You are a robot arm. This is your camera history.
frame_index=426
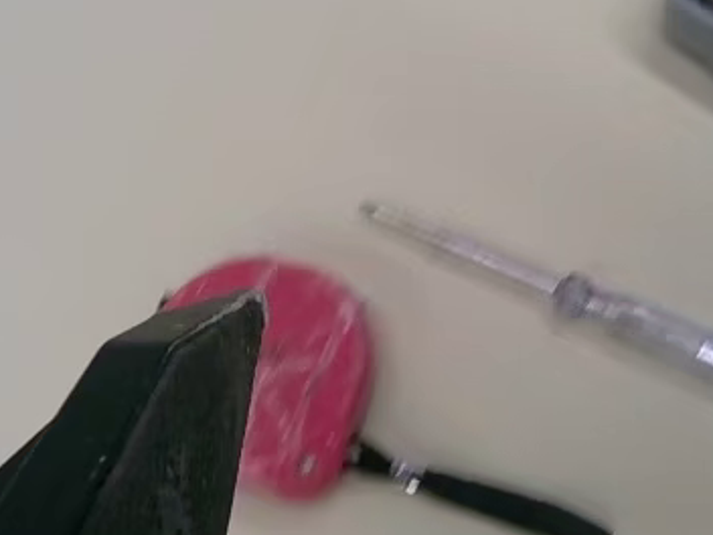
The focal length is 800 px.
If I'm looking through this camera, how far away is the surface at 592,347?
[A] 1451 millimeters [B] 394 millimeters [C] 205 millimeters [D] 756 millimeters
[C] 205 millimeters
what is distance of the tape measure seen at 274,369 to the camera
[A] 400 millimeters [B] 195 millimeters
[B] 195 millimeters
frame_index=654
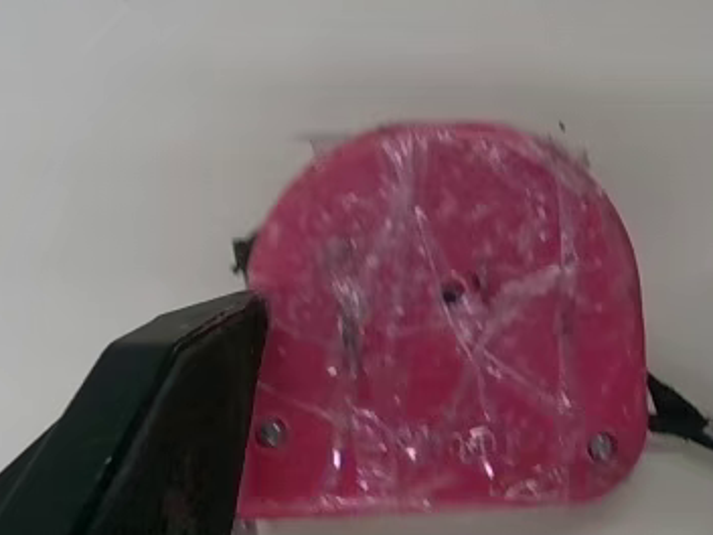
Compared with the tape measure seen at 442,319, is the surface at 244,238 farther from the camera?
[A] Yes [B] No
[A] Yes
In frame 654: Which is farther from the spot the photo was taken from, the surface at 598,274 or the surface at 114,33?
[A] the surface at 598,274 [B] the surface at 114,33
[B] the surface at 114,33
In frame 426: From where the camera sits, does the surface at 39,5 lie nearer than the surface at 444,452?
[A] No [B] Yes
[A] No
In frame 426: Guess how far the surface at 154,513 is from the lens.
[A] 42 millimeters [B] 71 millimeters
[B] 71 millimeters
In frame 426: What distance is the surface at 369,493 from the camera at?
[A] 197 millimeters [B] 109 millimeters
[A] 197 millimeters
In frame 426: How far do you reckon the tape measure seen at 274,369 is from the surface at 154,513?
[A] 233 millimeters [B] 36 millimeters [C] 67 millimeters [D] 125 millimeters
[D] 125 millimeters
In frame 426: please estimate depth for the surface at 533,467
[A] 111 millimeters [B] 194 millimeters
[B] 194 millimeters
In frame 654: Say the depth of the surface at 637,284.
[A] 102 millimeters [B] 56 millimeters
[A] 102 millimeters
